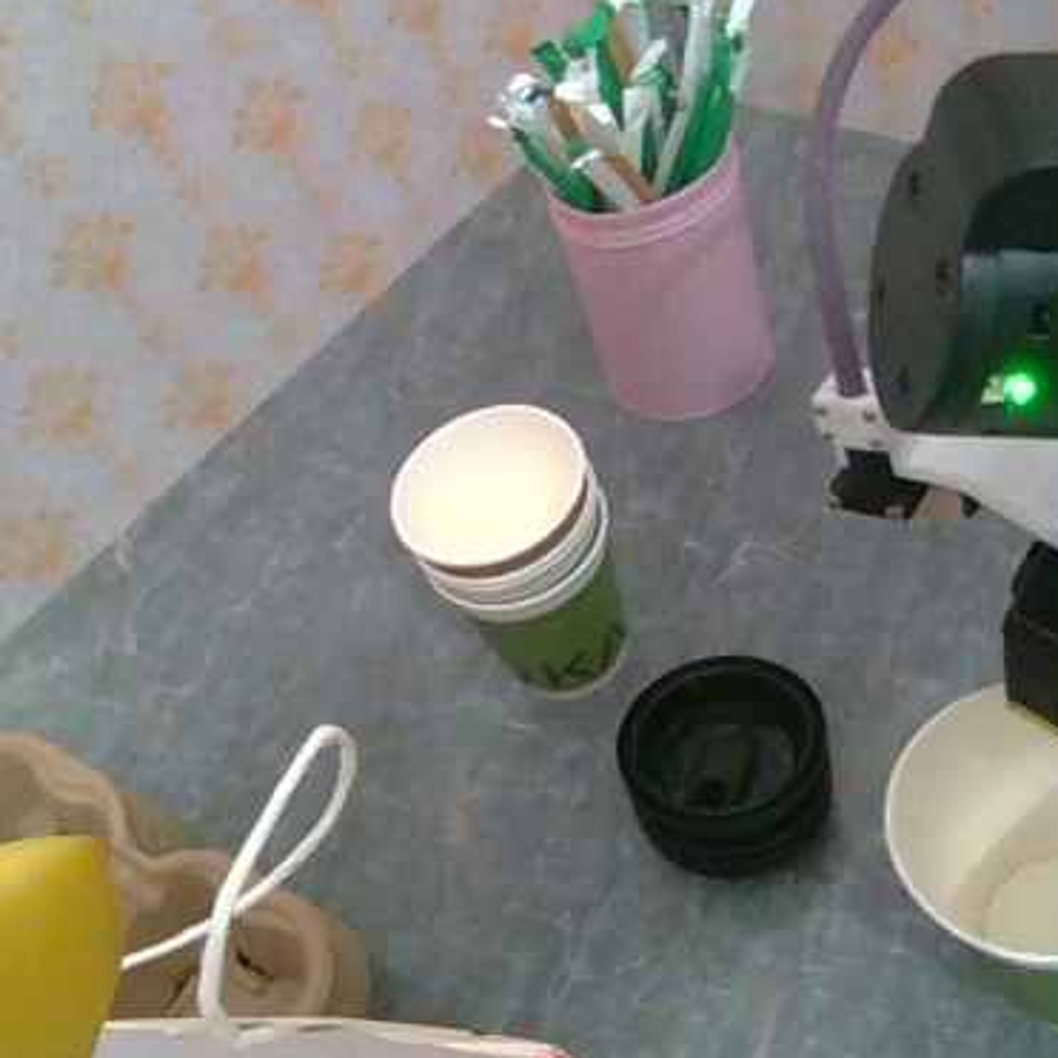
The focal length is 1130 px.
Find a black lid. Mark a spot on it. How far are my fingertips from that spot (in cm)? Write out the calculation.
Where the fingertips would meet: pixel (593, 891), depth: about 9.4 cm
Black lid: pixel (722, 742), depth: about 50.1 cm
Forward = object depth - fingertip depth = 50.1 - 9.4 = 40.7 cm
Right of the fingertips: about 6.3 cm
Down from the fingertips: about 8.5 cm
Total distance = sqrt(forward^2 + right^2 + down^2) = sqrt(40.7^2 + 6.3^2 + 8.5^2) = 42.1 cm
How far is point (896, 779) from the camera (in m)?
0.36
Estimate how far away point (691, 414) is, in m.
0.67
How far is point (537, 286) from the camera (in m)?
0.79
